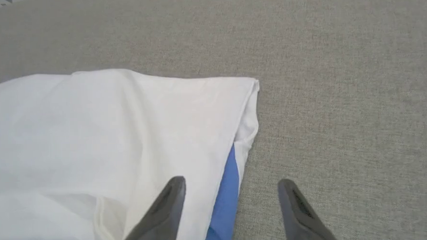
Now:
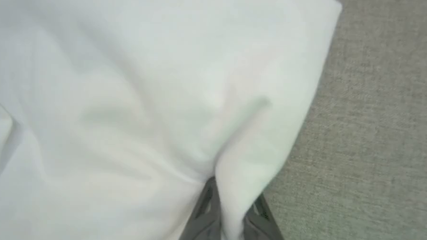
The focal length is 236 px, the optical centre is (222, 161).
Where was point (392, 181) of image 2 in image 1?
[376, 137]
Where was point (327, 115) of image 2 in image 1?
[328, 105]
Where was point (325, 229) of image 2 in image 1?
[338, 169]
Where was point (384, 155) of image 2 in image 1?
[368, 124]
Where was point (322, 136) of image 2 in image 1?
[327, 116]
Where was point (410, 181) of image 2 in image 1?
[387, 137]
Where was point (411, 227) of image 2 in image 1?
[394, 163]
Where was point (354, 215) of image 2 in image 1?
[355, 159]
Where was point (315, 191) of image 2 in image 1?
[327, 147]
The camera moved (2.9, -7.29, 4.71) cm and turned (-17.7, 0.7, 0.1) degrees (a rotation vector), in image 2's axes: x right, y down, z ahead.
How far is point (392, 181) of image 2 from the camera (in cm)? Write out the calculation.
Match in image 1: (376, 137)
Lens distortion: small
Without the rotation = (376, 137) rotated by (17.7, -0.7, -0.1) degrees = (385, 59)
Parallax in y = 59 - 181 = -122 px
Pixels from centre = 59 - 161 = -102 px
Depth = (focal length · move down - pixels from centre · move ahead) / parallax = (236 · (-7.29) - (-102) · 4.71) / (-122) = (-1720.44 - (-480.42)) / (-122) = -1240.02 / (-122) = 10.2 cm
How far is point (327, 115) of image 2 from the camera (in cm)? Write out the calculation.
Match in image 1: (328, 105)
Lens distortion: small
Without the rotation = (328, 105) rotated by (17.7, -0.7, -0.1) degrees = (338, 19)
Parallax in y = 19 - 115 = -96 px
Pixels from centre = 19 - 161 = -142 px
Depth = (focal length · move down - pixels from centre · move ahead) / parallax = (236 · (-7.29) - (-142) · 4.71) / (-96) = (-1720.44 - (-668.82)) / (-96) = -1051.62 / (-96) = 11.0 cm
